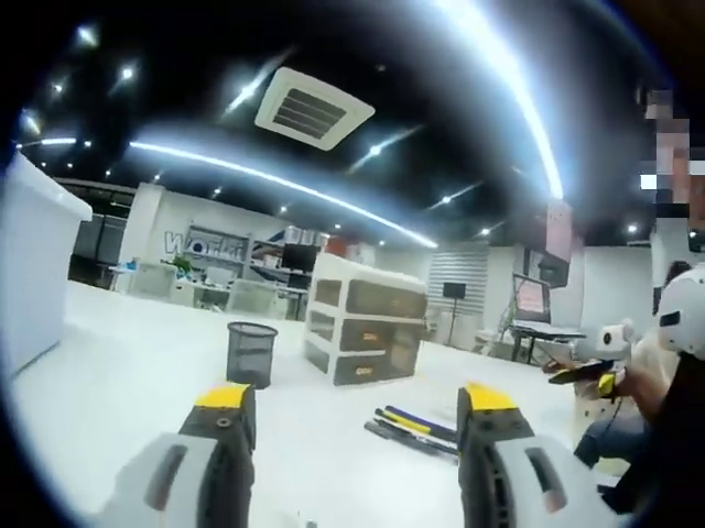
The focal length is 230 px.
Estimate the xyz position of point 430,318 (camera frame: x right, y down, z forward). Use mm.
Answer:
(1654, 878, 5058)

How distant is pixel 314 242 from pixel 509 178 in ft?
14.69

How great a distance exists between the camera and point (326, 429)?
25.1 centimetres

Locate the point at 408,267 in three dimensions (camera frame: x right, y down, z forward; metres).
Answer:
(1.393, -0.330, 6.275)

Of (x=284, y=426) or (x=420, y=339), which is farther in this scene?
(x=420, y=339)

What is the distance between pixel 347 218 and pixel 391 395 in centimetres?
526.6

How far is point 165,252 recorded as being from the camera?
3.64m

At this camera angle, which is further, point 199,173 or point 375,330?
point 199,173

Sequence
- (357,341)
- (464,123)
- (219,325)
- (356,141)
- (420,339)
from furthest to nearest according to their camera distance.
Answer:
(356,141) → (464,123) → (219,325) → (420,339) → (357,341)

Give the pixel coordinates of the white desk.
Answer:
(121, 374)

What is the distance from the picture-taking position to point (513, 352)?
91.6cm

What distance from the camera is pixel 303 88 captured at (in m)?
1.38

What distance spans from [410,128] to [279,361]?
2.64 meters

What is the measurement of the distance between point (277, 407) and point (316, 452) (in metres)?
0.11

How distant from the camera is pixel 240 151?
282.6cm

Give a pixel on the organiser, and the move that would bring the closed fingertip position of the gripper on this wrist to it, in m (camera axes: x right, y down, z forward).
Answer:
[366, 319], offset (0.019, 0.022, 0.295)

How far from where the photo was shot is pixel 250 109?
197.6 cm

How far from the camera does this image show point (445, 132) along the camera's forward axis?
6.829 feet

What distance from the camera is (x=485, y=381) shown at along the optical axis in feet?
1.67
